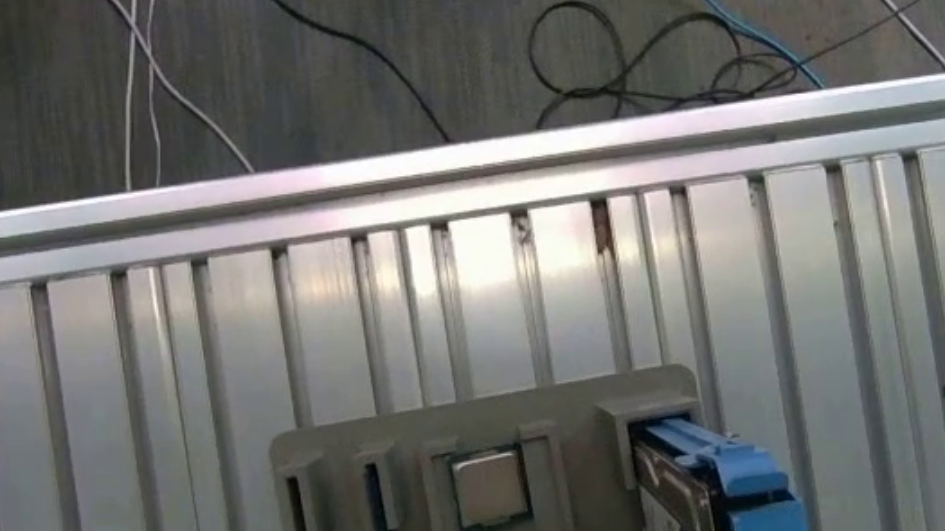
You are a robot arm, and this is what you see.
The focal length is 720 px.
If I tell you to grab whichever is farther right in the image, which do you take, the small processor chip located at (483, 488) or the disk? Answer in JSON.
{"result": "the disk"}
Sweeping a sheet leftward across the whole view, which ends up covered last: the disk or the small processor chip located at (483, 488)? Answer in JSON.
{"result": "the small processor chip"}
